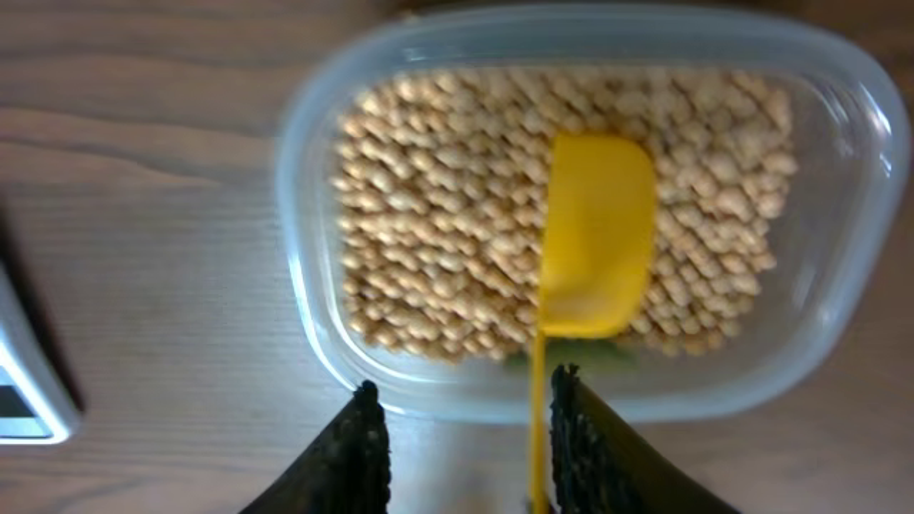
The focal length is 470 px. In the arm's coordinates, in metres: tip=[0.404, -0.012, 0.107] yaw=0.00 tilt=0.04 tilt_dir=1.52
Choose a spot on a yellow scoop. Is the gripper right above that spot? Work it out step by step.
Yellow scoop: at (597, 240)
Going straight down, the gripper lands at: (453, 294)
Gap right in the picture: about 0.040 m
Gap up in the picture: about 0.023 m
Picture right, in the arm's axes = (cos(yaw), sin(yaw)) = (cos(0.00), sin(0.00)) = (1.000, 0.000)
Picture up, in the arm's axes = (-sin(yaw), cos(yaw)) = (0.000, 1.000)
Move = gap right * picture right + gap up * picture up = 0.040 * (1.000, 0.000) + 0.023 * (0.000, 1.000) = (0.040, 0.023) m
Goal = tip + move = (0.404, -0.012) + (0.040, 0.023) = (0.444, 0.011) m
Distance to move = sqrt(0.040^2 + 0.023^2) = 0.046 m
Lined up (within 0.02 m)? 0.046 >= 0.02, so no
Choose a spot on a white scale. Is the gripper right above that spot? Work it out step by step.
White scale: at (39, 414)
Going straight down, the gripper lands at: (453, 294)
Gap right in the picture: about -0.206 m
Gap up in the picture: about -0.093 m
Picture right, in the arm's axes = (cos(yaw), sin(yaw)) = (cos(0.00), sin(0.00)) = (1.000, 0.000)
Picture up, in the arm's axes = (-sin(yaw), cos(yaw)) = (0.000, 1.000)
Move = gap right * picture right + gap up * picture up = -0.206 * (1.000, 0.000) + (-0.093) * (0.000, 1.000) = (-0.206, -0.093) m
Goal = tip + move = (0.404, -0.012) + (-0.206, -0.093) = (0.198, -0.105) m
Distance to move = sqrt((-0.206)^2 + (-0.093)^2) = 0.226 m
Lined up (within 0.02 m)? 0.226 >= 0.02, so no
